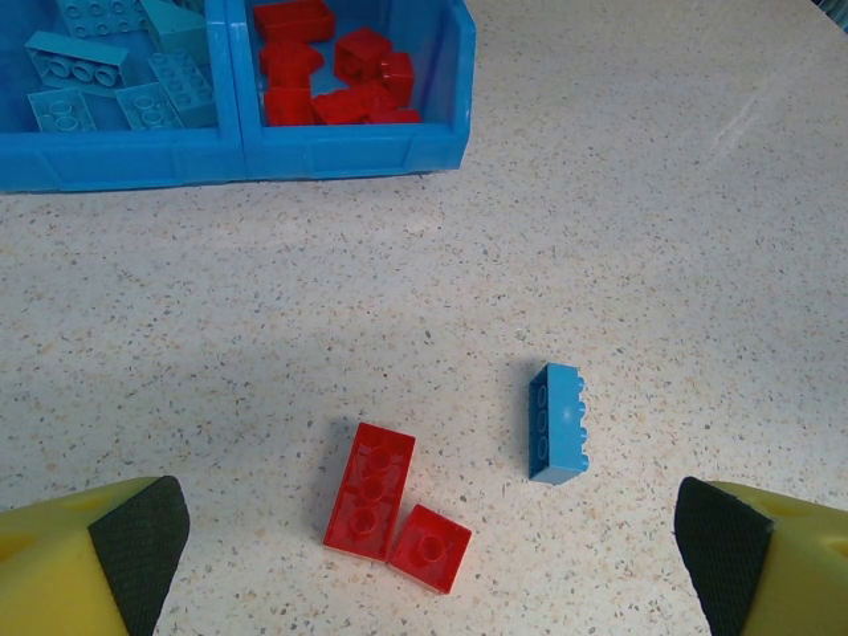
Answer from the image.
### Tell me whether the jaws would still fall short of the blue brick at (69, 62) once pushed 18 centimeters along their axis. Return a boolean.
True

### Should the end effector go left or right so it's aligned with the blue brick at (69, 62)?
I'd say left.

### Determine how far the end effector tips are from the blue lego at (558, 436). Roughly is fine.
My estimate: 21 centimeters.

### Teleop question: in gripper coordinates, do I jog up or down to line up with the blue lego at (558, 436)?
You'd move down.

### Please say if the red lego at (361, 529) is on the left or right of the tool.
Going by the photo, left.

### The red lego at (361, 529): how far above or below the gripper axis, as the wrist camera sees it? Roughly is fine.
That's 13 centimeters down, gripper frame.

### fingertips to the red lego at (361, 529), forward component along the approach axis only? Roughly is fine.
Still 11 centimeters.

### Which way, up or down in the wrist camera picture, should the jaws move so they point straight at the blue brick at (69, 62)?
Up in the wrist-cam view.

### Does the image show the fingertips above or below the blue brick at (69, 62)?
In the image, the fingertips are below the blue brick at (69, 62).

